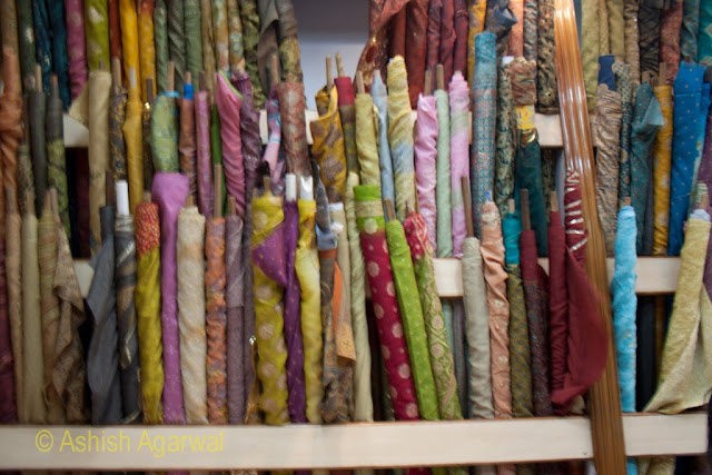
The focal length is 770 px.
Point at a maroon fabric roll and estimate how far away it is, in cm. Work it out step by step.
Position in the image: (557, 305)
Endpoints: (555, 211), (560, 414)
Span in the image = √((560 − 555)² + (414 − 211)²) = 203 px
Actual span ≈ 68.3 cm
Depth = focal length × actual span ÷ span in the image = 770 × 68.3 ÷ 203 = 259.1 cm
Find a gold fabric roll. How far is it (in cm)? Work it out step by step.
Position in the image: (310, 306)
Endpoints: (304, 199), (315, 422)
Span in the image = √((315 − 304)² + (422 − 199)²) = 223 px
Actual span ≈ 72.7 cm
Depth = focal length × actual span ÷ span in the image = 770 × 72.7 ÷ 223 = 251.0 cm
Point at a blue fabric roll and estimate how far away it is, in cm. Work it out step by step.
Position in the image: (624, 306)
Endpoints: (624, 206), (626, 411)
Span in the image = √((626 − 624)² + (411 − 206)²) = 205 px
Actual span ≈ 70.2 cm
Depth = focal length × actual span ÷ span in the image = 770 × 70.2 ÷ 205 = 263.7 cm
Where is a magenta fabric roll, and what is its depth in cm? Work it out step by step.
Position in the image: (169, 210)
Endpoints: (167, 172), (171, 422)
Span in the image = √((171 − 167)² + (422 − 172)²) = 250 px
Actual span ≈ 81.9 cm
Depth = focal length × actual span ÷ span in the image = 770 × 81.9 ÷ 250 = 252.3 cm
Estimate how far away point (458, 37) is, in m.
2.782
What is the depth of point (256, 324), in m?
2.516
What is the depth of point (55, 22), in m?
2.642
